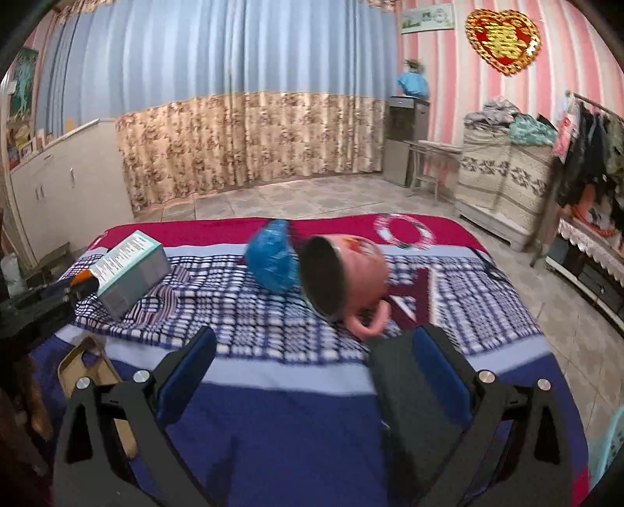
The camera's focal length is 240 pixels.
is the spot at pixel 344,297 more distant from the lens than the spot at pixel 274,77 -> No.
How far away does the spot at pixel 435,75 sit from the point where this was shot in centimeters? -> It's about 180 centimeters away.
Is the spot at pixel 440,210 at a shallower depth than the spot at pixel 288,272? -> No.
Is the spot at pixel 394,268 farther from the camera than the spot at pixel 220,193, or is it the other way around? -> The farther one is the spot at pixel 220,193.
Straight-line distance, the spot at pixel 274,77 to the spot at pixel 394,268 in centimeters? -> Roughly 229 centimeters in a straight line.
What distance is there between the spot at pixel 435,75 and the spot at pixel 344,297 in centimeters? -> About 286 centimeters apart.
